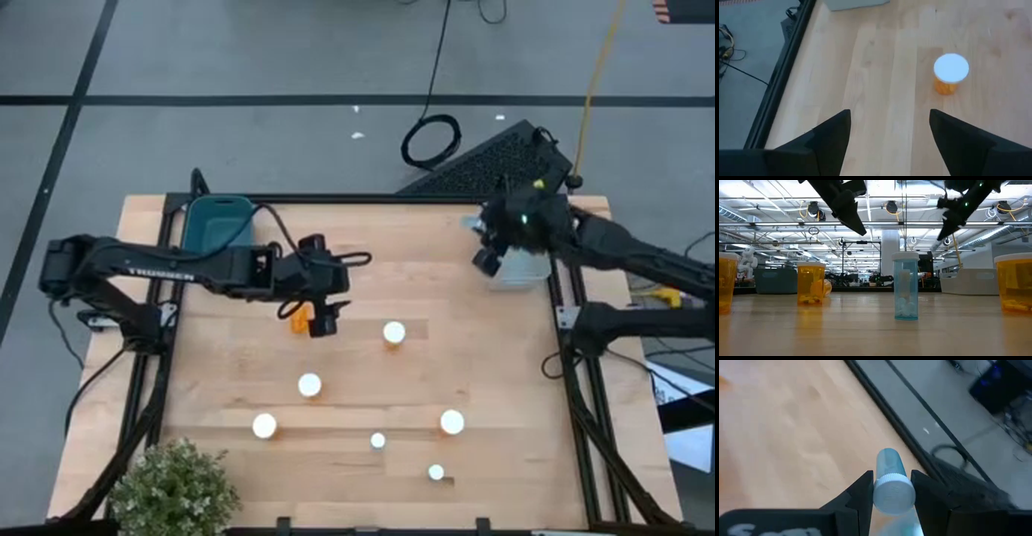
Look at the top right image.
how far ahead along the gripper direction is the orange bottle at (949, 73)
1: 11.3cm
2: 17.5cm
1
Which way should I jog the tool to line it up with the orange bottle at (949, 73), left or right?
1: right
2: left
1
